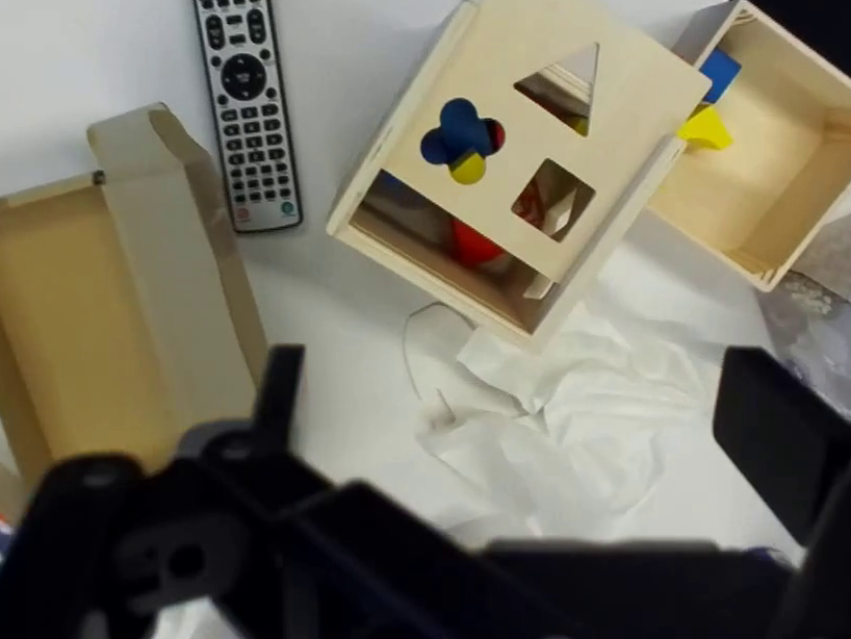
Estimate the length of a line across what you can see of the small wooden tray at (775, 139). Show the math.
Actual size: about 14.1 cm
Edges: (680, 231), (814, 51)
Size in pixels = sqrt((814 - 680)^2 + (231 - 51)^2) = 224 px
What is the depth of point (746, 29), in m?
0.483
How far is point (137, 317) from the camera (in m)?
0.555
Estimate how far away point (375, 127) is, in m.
0.536
